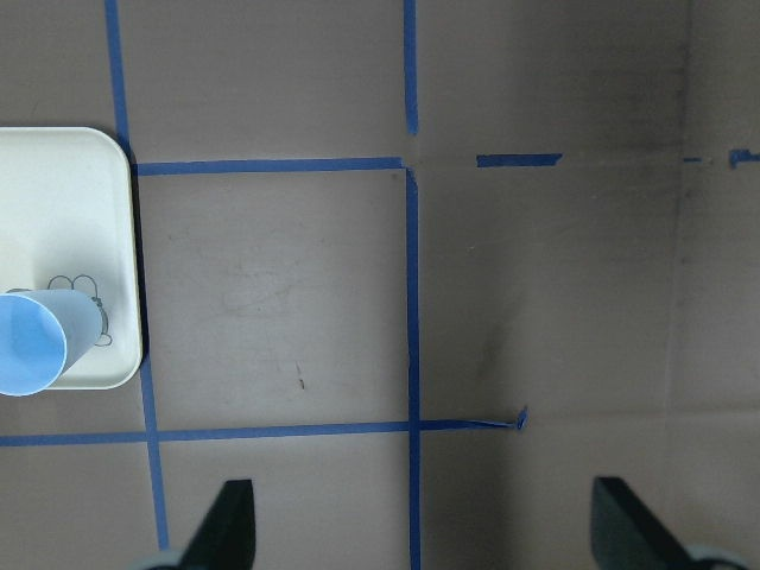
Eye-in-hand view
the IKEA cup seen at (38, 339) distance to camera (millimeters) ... 454
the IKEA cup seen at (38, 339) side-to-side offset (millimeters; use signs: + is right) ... -299
